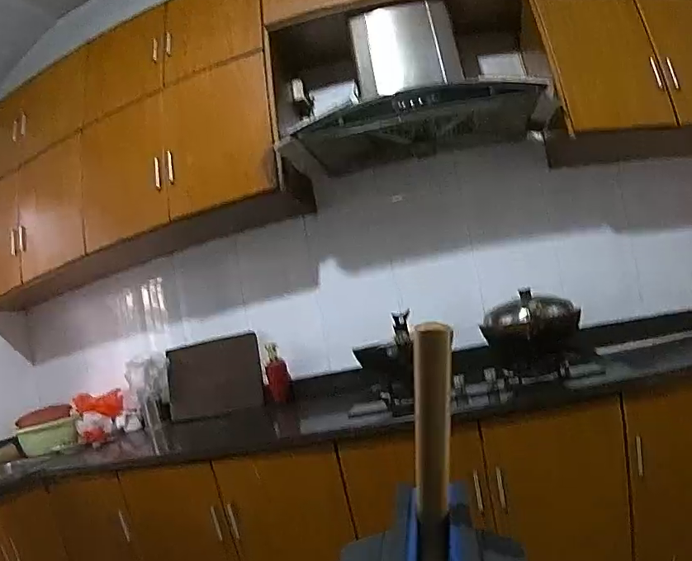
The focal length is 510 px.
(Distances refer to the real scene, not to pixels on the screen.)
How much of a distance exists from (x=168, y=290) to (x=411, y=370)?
1.17 metres

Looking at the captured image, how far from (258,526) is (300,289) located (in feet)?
3.00

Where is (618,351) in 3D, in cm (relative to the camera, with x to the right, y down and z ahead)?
(90.3, 21.6, 150.3)

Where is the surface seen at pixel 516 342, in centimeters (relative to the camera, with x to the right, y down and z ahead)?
(50.5, 17.9, 144.1)

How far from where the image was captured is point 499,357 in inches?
59.35

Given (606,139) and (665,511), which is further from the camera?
(606,139)

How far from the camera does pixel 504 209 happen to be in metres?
1.80

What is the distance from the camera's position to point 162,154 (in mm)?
1707

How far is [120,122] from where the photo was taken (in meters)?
1.77

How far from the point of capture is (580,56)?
1424 millimetres

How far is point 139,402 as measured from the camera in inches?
76.89

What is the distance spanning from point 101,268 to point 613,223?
2056mm

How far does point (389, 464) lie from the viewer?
1.25 meters

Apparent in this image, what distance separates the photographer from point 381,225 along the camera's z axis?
6.230 feet

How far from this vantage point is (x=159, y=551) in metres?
1.39

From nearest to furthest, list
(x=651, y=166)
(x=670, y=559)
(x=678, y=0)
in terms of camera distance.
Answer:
(x=670, y=559) → (x=678, y=0) → (x=651, y=166)

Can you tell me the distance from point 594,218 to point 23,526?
2.33 metres

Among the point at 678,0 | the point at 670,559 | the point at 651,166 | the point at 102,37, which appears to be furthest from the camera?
the point at 102,37

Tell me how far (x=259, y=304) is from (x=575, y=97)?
1364 millimetres

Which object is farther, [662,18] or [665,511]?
[662,18]

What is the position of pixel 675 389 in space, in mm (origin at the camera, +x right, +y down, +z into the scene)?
(856, 260, 1100)

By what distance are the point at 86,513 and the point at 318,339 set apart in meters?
1.08

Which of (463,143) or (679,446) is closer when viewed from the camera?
(679,446)
